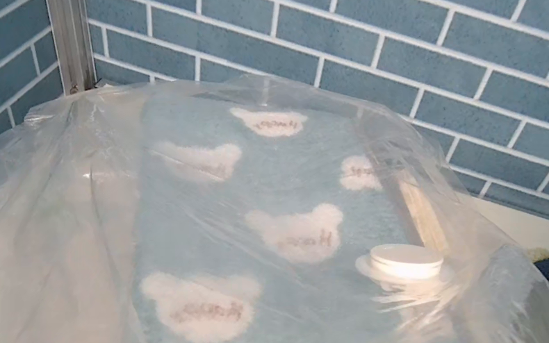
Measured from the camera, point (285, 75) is 607 mm away.
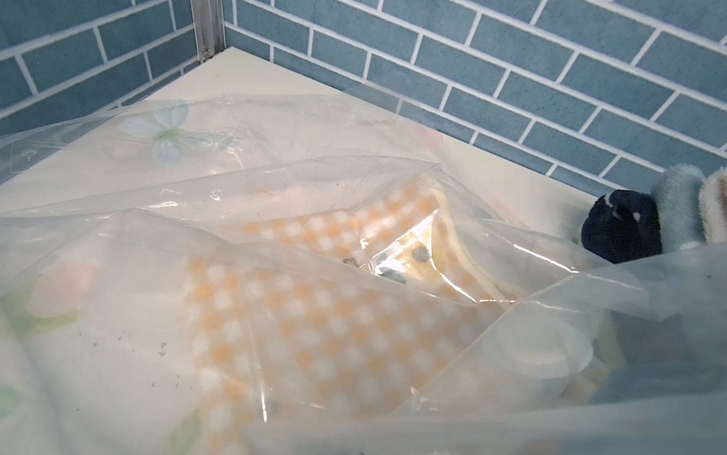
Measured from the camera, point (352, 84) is 529 mm away.
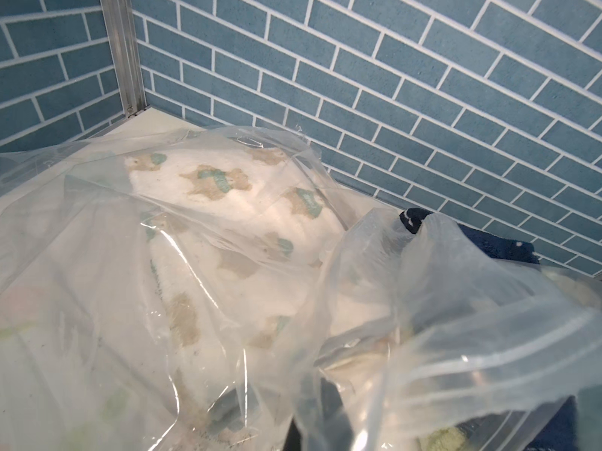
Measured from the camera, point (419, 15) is 390 mm away.
